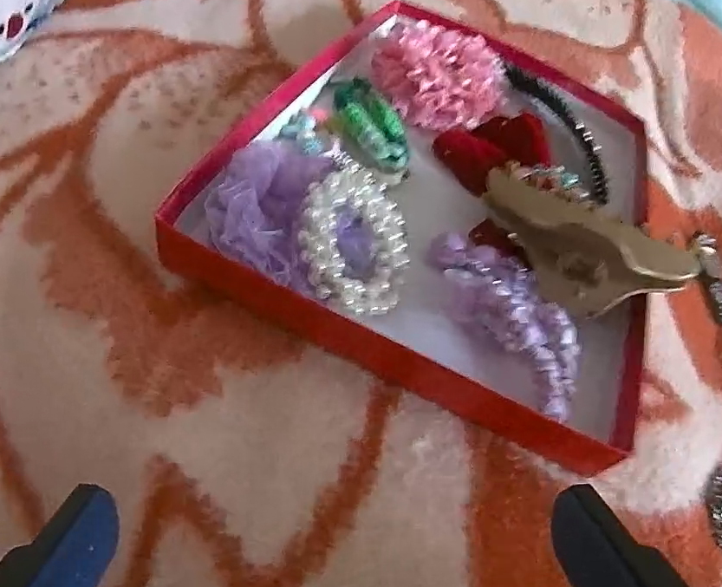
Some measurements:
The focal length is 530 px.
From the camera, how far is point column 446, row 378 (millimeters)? 191
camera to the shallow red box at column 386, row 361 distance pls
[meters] 0.198
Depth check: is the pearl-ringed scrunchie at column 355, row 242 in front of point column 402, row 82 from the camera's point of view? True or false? true
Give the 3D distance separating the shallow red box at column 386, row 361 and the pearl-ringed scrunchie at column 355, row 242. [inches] 2.2
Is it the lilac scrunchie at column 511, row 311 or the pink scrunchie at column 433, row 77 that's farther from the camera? pink scrunchie
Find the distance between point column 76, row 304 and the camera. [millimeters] 187
